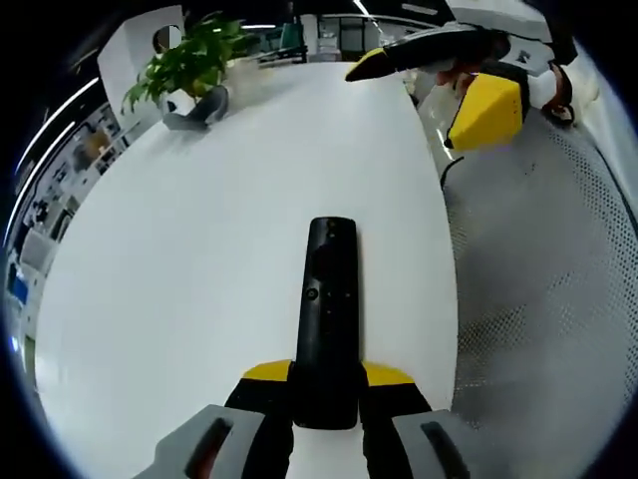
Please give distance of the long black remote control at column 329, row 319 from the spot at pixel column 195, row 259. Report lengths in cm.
14.4
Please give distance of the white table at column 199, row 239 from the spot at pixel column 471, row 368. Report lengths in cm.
26.6
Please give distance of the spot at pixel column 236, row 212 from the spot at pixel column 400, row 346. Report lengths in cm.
19.4
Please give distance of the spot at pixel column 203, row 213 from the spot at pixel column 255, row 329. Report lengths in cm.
15.0
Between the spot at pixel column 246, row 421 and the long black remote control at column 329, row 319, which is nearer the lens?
spot at pixel column 246, row 421
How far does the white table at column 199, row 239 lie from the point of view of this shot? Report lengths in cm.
18.5
